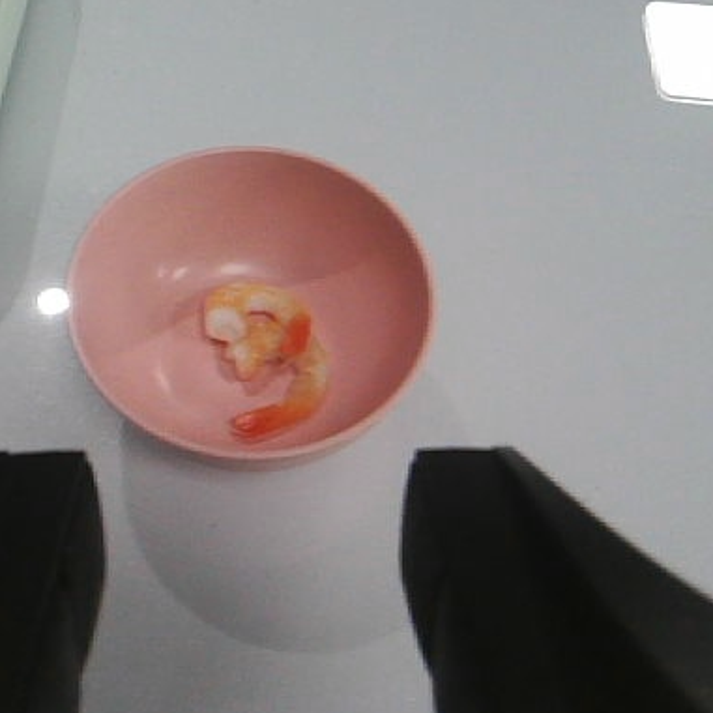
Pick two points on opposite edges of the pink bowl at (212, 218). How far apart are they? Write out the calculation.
Physical size: about 13.1 cm
Edge pixels: (72, 304), (433, 304)
Apparent size = 433 - 72 = 361 px
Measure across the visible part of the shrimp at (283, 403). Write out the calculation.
Physical size: about 4.3 cm
Edge pixels: (250, 438), (326, 361)
Apparent size = sqrt((326 - 250)^2 + (438 - 361)^2) = 108 px
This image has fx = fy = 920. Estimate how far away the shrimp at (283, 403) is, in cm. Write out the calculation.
Distance = focal length * physical size / apparent size = 920 * 4.3 / 108 = 36.6 cm
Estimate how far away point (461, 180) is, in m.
0.439
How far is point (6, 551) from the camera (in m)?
0.093
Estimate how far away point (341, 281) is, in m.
0.375
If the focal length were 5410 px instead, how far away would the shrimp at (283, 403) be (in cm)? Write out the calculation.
Distance = focal length * physical size / apparent size = 5410 * 4.3 / 108 = 215.4 cm
